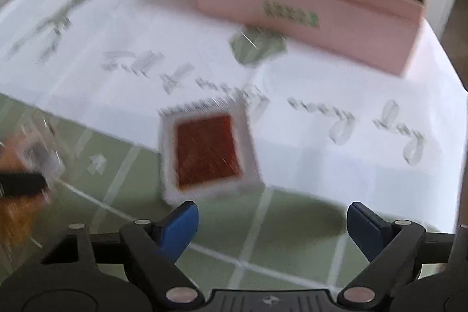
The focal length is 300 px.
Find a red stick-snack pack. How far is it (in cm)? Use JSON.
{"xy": [207, 145], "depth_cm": 18.9}
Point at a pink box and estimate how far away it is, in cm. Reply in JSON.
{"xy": [362, 21], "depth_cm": 20.1}
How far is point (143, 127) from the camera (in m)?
0.20
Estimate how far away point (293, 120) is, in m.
0.20
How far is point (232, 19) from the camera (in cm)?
26.2
